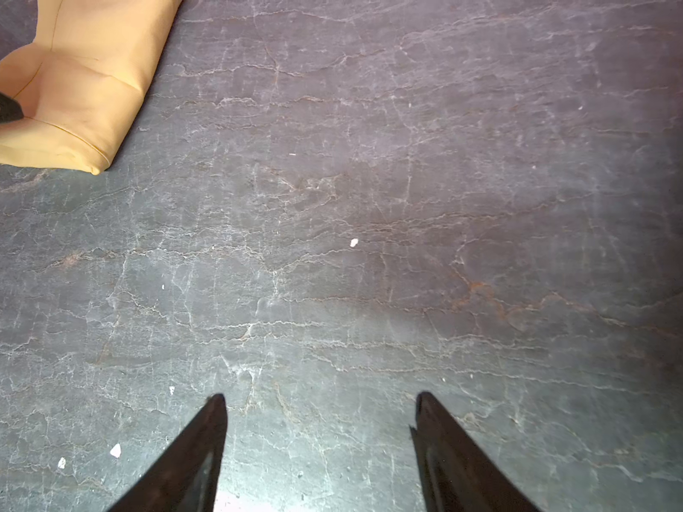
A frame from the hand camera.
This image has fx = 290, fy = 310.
Let me know the depth of the spot at 441,131. [millimetres] Just the number.
253

How far is the spot at 313,120 to the spot at 295,236 in millimetres? Just the number.
108

How much extra distance from the camera does the spot at 313,120 have compared with the spot at 638,334 in millimetres? Just the number.
63

